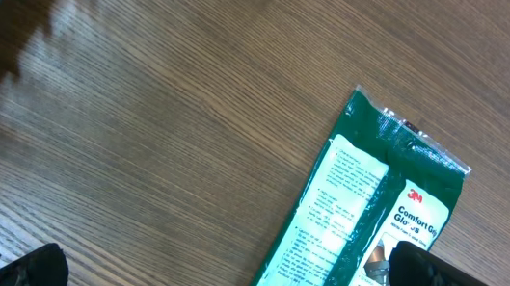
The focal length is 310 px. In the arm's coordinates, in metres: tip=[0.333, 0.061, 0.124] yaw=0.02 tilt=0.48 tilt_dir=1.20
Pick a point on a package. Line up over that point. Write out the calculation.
Package: pixel (378, 198)
Going straight down, the gripper lands at: (192, 193)
Offset right in the picture ~ 0.146 m
Offset up in the picture ~ -0.006 m
Picture right, in the arm's axes = (cos(yaw), sin(yaw)) = (cos(0.02), sin(0.02)) = (1.000, 0.020)
Picture up, in the arm's axes = (-sin(yaw), cos(yaw)) = (-0.020, 1.000)
Move = offset right * picture right + offset up * picture up = 0.146 * (1.000, 0.020) + (-0.006) * (-0.020, 1.000) = (0.146, -0.003) m
New position = tip + move = (0.333, 0.061) + (0.146, -0.003) = (0.479, 0.058) m
Distance to move = sqrt(0.146**2 + (-0.003)**2) = 0.146 m
Lined up before moving (within 0.02 m)? 0.146 >= 0.02, so no
